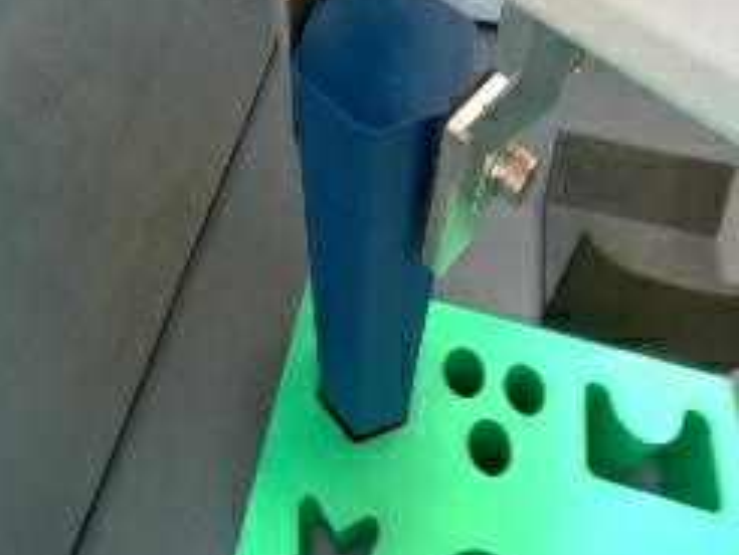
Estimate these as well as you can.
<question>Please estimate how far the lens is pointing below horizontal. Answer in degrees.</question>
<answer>57</answer>
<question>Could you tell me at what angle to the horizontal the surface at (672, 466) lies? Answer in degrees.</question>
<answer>89</answer>
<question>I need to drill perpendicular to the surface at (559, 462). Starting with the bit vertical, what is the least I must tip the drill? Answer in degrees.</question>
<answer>1</answer>
